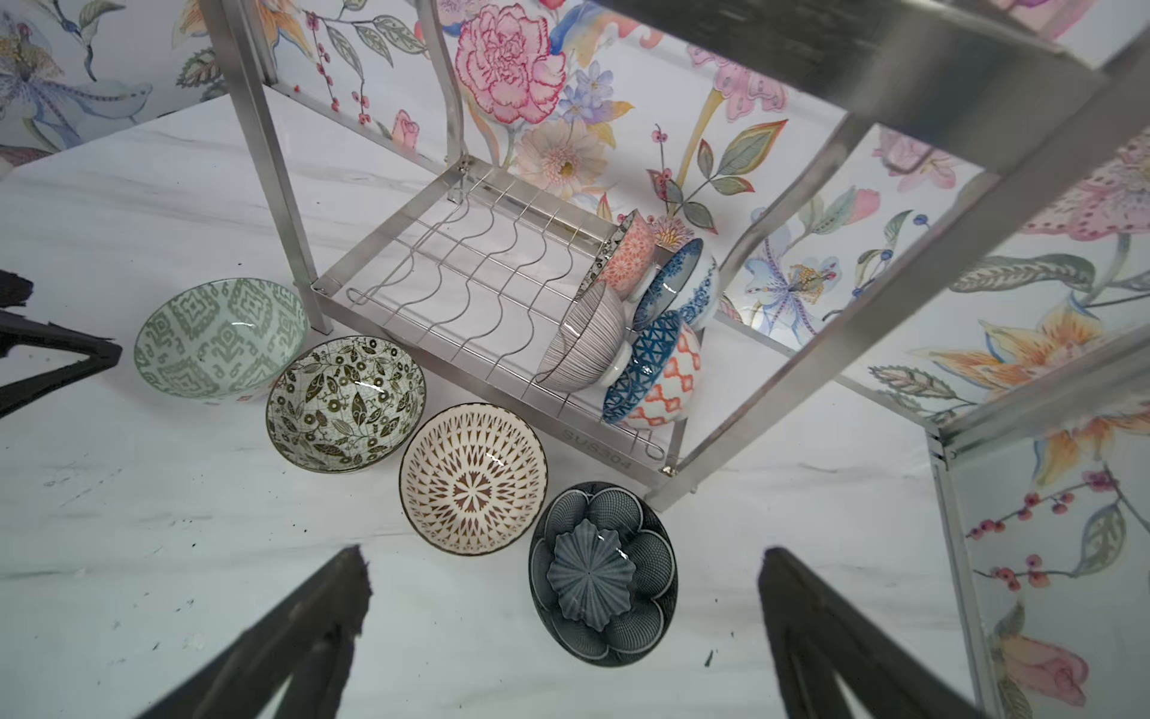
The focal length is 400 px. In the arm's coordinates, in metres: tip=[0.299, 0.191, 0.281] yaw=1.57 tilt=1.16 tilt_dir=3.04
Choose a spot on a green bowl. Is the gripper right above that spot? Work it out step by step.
Green bowl: at (217, 343)
Spot straight below the gripper: (481, 650)
Offset right in the image ~ -0.269 m
Offset up in the image ~ 0.218 m
Image right, in the arm's axes = (cos(yaw), sin(yaw)) = (cos(1.57), sin(1.57)) = (0.001, 1.000)
Image up, in the arm's axes = (-sin(yaw), cos(yaw)) = (-1.000, 0.001)
Move = offset right * image right + offset up * image up = -0.269 * (0.001, 1.000) + 0.218 * (-1.000, 0.001) = (-0.218, -0.269) m
New position = tip + move = (0.299, 0.191) + (-0.218, -0.269) = (0.081, -0.078) m
Distance to move = sqrt((-0.218)**2 + (-0.269)**2) = 0.346 m
Lined up (within 0.02 m)? 0.346 >= 0.02, so no
